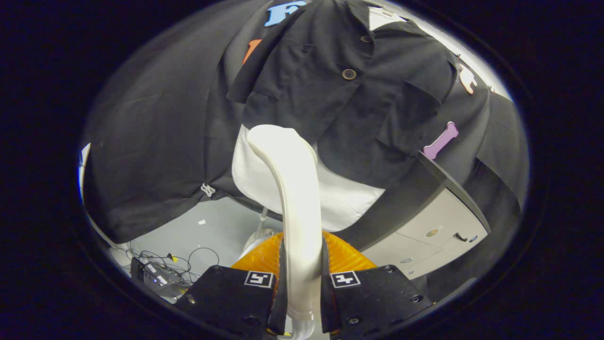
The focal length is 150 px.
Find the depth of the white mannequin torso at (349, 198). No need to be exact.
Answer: 293 millimetres
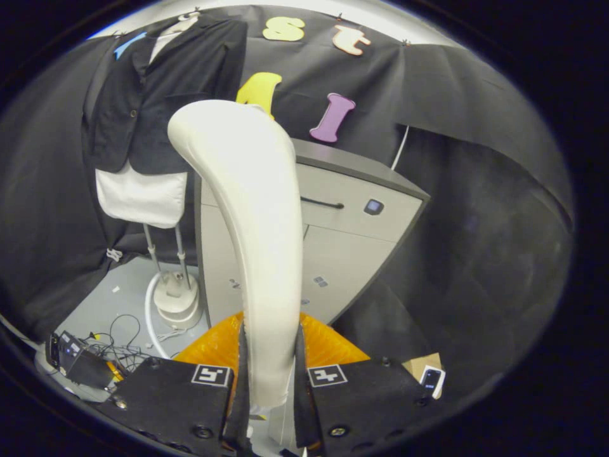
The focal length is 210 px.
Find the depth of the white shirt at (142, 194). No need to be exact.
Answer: 416 millimetres
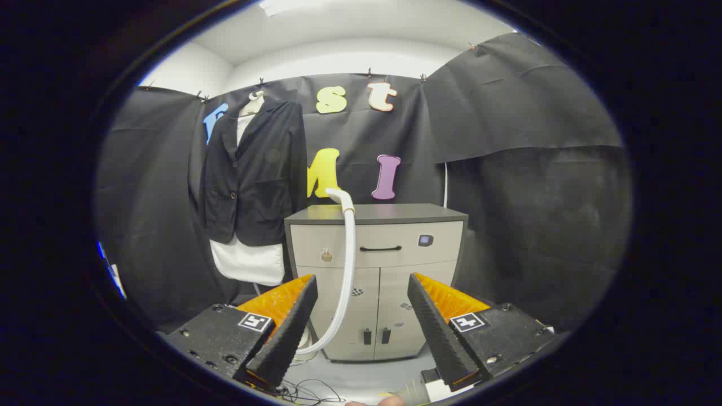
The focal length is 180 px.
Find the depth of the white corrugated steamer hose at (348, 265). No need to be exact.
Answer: 381 millimetres
